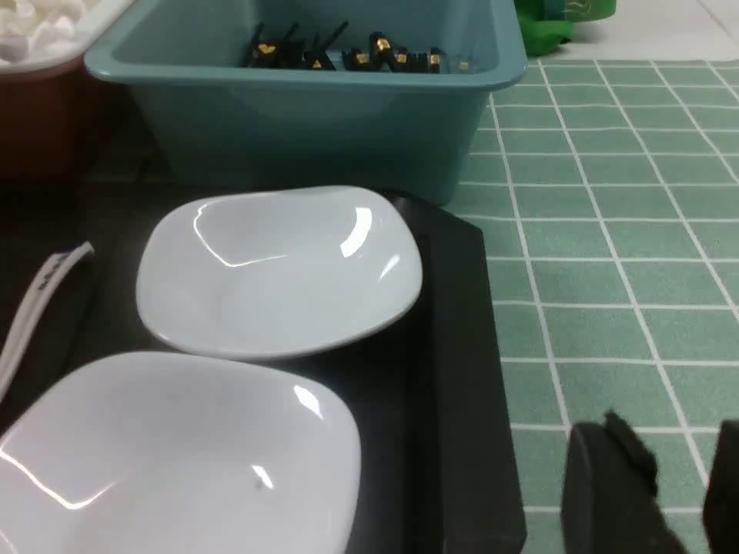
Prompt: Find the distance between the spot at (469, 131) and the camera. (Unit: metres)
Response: Approx. 0.391 m.

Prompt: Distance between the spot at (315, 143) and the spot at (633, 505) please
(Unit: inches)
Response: Approx. 13.3 in.

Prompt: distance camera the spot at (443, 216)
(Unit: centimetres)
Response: Approx. 36.7 cm.

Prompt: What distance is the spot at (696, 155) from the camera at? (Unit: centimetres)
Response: Approx. 46.9 cm.

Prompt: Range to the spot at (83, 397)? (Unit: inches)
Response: Approx. 10.5 in.

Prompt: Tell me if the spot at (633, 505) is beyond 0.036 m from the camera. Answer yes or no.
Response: Yes.

